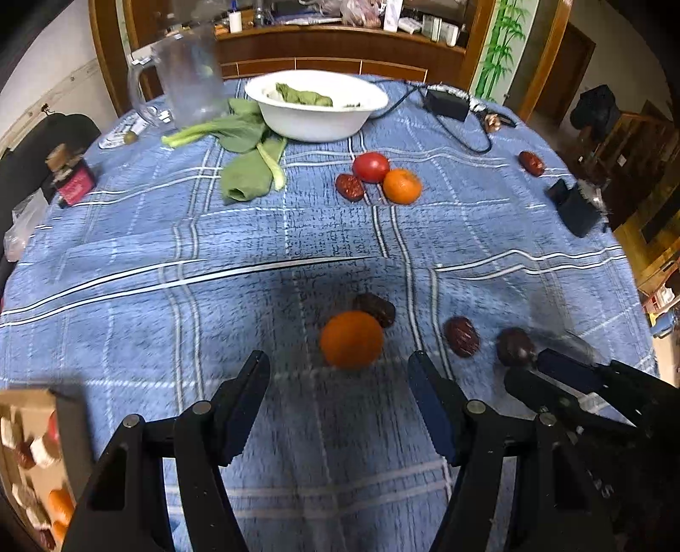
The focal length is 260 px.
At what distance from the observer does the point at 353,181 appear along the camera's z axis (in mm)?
204

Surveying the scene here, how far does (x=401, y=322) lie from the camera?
162mm

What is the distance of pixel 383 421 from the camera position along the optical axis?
0.438 feet

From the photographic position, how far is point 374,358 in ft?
0.422

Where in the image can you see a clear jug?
(187, 77)

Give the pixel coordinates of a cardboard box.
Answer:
(32,459)

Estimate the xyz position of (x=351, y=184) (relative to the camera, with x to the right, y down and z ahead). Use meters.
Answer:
(0.010, -0.084, 0.204)

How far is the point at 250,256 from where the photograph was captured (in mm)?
173

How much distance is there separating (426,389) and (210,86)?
1.174 feet

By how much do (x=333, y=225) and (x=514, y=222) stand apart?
0.588ft

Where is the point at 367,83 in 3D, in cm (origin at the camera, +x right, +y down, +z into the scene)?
(3.4, -24.4, 24.5)

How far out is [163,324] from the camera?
0.148 metres

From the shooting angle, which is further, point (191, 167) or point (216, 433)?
point (191, 167)

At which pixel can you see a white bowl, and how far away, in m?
(317, 121), 0.206 m

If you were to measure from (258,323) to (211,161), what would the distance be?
0.626 feet

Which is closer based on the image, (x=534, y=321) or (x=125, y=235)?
(x=534, y=321)

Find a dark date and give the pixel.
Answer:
(375, 309)

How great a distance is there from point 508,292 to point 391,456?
0.131m

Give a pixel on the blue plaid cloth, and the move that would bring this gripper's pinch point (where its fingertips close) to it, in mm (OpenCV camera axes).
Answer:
[213,238], offset (-94, -70, 47)

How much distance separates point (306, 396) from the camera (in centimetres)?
13.7

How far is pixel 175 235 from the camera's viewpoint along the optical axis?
0.176 m

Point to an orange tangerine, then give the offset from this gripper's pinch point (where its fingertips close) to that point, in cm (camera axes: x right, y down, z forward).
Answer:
[352,339], offset (0.7, -0.9, -0.4)

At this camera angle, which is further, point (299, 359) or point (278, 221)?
point (278, 221)
